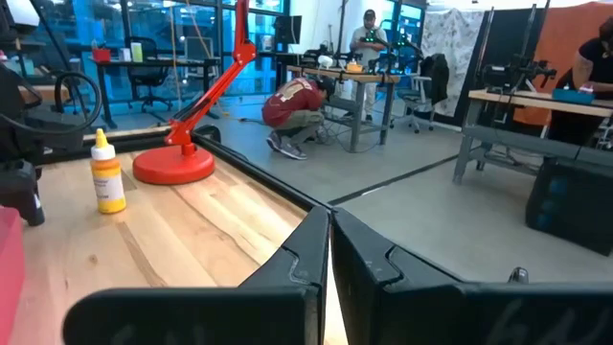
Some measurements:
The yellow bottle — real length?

It measures roughly 4.7 in.

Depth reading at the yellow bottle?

16.8 in.

